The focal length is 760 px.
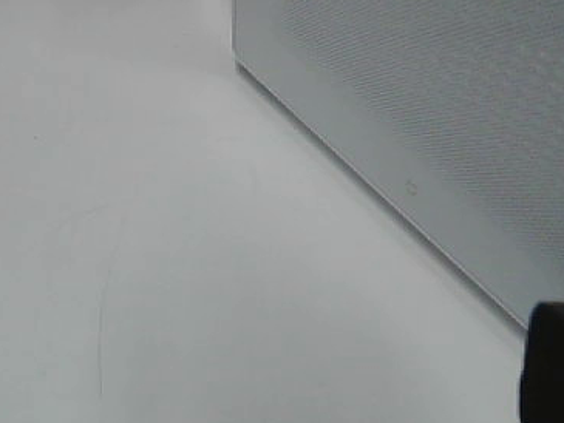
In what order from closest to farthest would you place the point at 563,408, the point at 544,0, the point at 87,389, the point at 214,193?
the point at 563,408 → the point at 544,0 → the point at 87,389 → the point at 214,193

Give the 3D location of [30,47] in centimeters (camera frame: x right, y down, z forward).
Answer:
(-18.6, -12.1, 55.3)

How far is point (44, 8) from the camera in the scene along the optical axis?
58.3 cm

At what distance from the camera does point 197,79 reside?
539 mm

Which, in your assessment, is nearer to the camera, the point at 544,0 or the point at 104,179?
the point at 544,0

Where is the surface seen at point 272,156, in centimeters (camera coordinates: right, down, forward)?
(-0.6, -3.6, 49.4)

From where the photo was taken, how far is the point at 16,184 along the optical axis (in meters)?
0.467

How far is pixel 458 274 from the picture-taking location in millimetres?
442

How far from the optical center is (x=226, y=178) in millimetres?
480

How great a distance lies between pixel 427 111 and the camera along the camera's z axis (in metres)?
0.394

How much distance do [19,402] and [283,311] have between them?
145 millimetres

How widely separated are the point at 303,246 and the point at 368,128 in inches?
3.05

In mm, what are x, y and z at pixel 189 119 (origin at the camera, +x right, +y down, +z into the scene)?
(-63, -62, 512)

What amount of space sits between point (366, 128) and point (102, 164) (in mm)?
169

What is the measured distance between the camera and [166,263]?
0.435m

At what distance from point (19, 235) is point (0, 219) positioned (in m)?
0.018

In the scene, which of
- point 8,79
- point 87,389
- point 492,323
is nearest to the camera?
point 87,389

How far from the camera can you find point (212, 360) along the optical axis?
39.7 centimetres

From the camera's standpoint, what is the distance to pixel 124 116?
20.12 inches

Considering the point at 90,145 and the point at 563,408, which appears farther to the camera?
the point at 90,145

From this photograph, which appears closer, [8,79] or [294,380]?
[294,380]

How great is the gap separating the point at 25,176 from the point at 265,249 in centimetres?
16.0

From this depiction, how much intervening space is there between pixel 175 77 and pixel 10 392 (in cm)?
25.4
